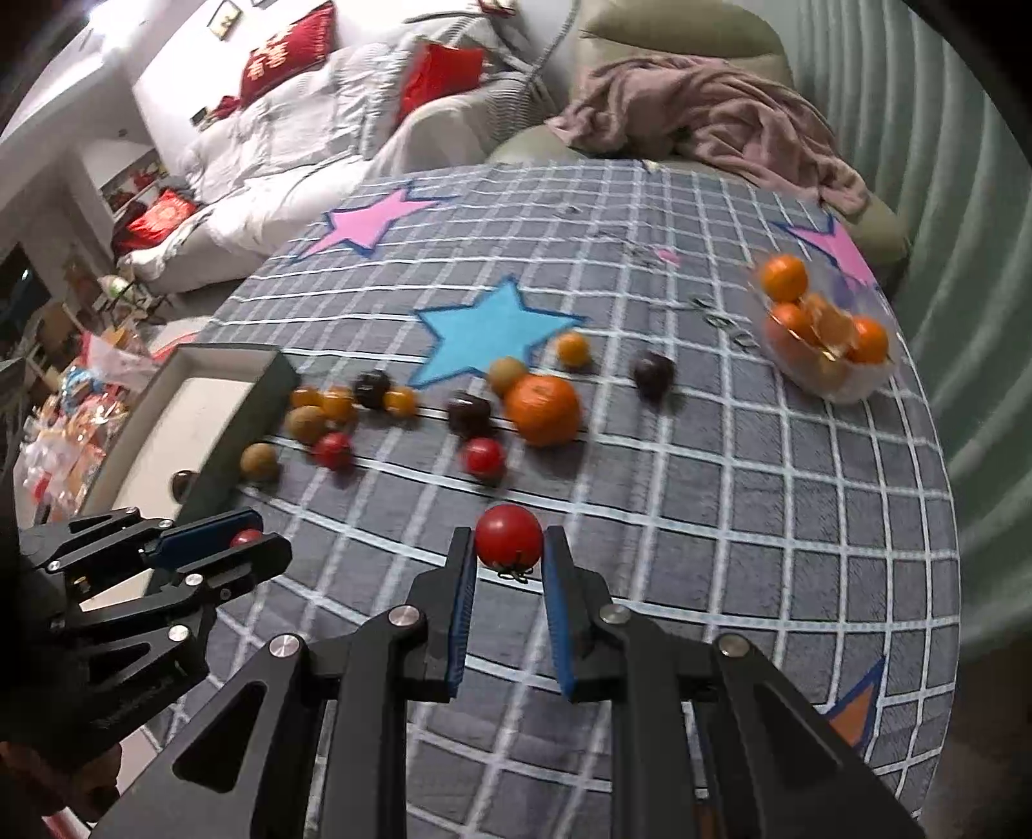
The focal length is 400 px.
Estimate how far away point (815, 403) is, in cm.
20.1
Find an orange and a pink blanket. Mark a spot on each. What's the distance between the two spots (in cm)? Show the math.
Orange: at (542, 406), depth ≈ 19.5 cm
Pink blanket: at (758, 146), depth ≈ 51.5 cm
Offset across the image ≈ 76.6 cm
Depth offset = 51.5 - 19.5 = 32.0 cm
Distance = sqrt(offset across the image^2 + depth offset^2) = sqrt(76.6^2 + 32.0^2) = 83.0 cm
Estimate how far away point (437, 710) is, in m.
0.149
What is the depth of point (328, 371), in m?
0.285
